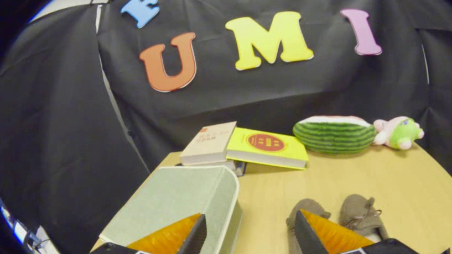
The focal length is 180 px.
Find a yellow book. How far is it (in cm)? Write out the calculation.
Position in the image: (256, 147)
Endpoints: (228, 142), (307, 155)
Apparent span = √((307 − 228)² + (155 − 142)²) = 80 px
Actual span ≈ 26.7 cm
Depth = focal length × actual span ÷ apparent span = 180 × 26.7 ÷ 80 = 60.1 cm
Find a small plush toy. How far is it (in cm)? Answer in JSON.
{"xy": [332, 135], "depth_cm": 52.9}
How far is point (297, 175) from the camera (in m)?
0.548
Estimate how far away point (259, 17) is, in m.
0.620
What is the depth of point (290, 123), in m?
0.817
